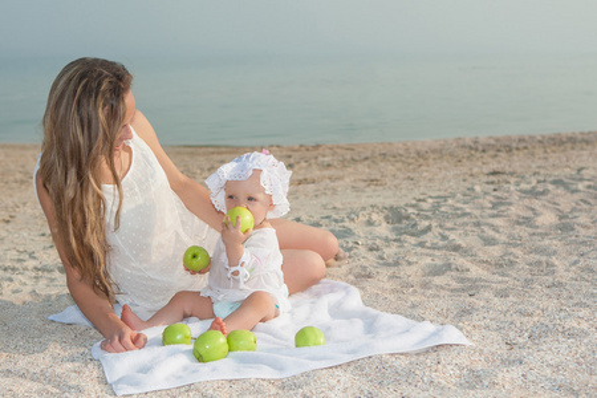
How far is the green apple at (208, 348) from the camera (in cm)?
293.6
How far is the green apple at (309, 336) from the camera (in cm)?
312.7
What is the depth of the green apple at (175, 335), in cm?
318.4
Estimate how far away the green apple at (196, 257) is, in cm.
358.6
